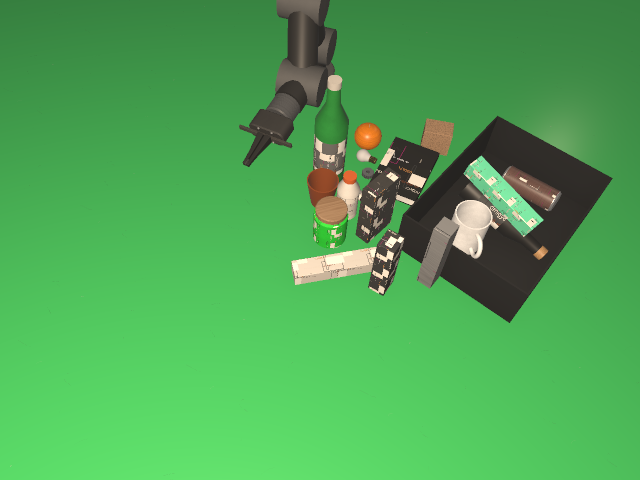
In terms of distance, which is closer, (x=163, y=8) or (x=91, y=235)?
(x=91, y=235)

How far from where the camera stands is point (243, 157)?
1474mm

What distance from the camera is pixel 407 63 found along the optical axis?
1704mm

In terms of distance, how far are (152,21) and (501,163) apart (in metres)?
1.11

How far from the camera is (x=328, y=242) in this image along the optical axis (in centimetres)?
130.0

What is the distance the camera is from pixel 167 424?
1.09 metres

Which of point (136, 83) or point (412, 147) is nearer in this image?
point (412, 147)

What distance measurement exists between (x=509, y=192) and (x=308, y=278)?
1.561 ft

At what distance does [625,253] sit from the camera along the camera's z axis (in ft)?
4.43

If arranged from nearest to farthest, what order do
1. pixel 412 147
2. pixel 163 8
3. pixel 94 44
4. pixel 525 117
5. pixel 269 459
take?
pixel 269 459 < pixel 412 147 < pixel 525 117 < pixel 94 44 < pixel 163 8

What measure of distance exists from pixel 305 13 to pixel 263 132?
0.29m

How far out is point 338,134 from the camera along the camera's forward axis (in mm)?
1284

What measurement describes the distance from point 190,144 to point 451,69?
2.569ft

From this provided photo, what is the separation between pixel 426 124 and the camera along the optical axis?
146.4 centimetres

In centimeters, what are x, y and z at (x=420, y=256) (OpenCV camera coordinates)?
(22.3, 3.7, 129.8)

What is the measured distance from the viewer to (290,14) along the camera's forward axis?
1.34m

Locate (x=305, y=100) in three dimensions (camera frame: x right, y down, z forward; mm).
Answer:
(-34, -323, 1353)

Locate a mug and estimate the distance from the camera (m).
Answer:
(472, 218), 1.337 m

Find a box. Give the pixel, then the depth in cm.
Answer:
[377,204], 123.1 cm
